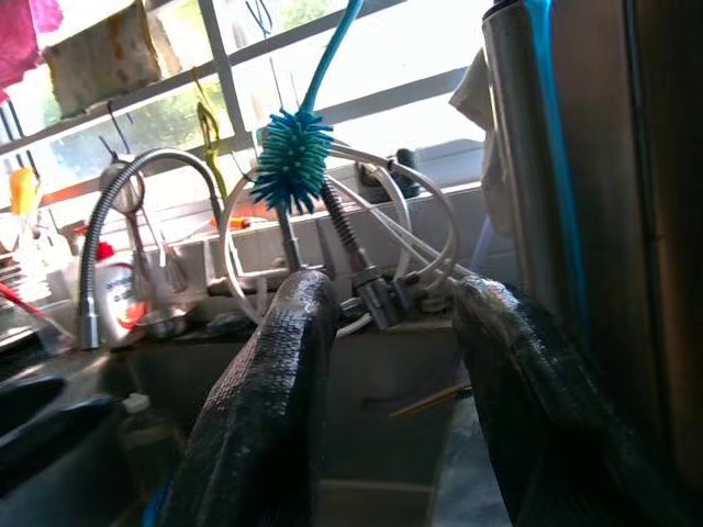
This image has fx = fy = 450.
Q1. From the viewpoint of this shot, is the point at [488, 440] under 0.11 m away? (yes/no)
A1. yes

Q2. For this image, determine the depth of the point at [564, 282]. Tell me briefly.
A2. About 0.201 m from the camera.

Q3. What's the camera depth reading for the point at [589, 266]? Answer in a sentence.
A3. I'd say 0.192 m.

Q4. depth check: the point at [164, 279] vs the point at [333, 17], which is farther
Answer in a sentence.
A4. It would be the point at [164, 279].

Q5. How far is the point at [134, 141] from where the picture was taken? Tell me briefly.
A5. Around 0.674 m.

Q6. Quick one: depth of the point at [159, 276]? Answer in a sentence.
A6. The camera is 0.679 m from the point at [159, 276].

